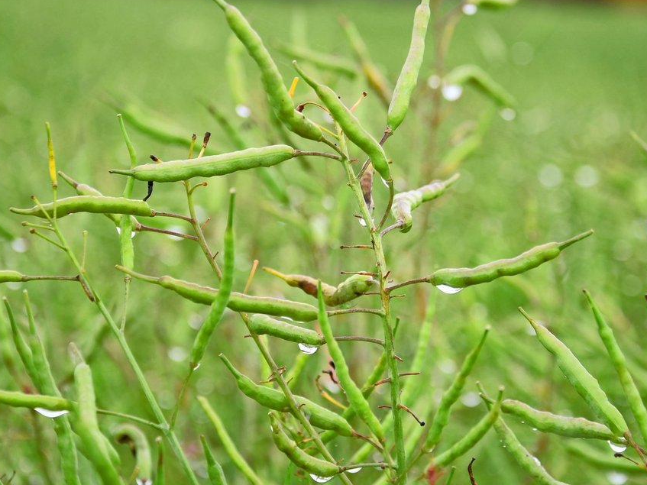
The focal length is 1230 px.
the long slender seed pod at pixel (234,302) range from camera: 31.3 cm
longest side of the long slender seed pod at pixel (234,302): 5.2 cm
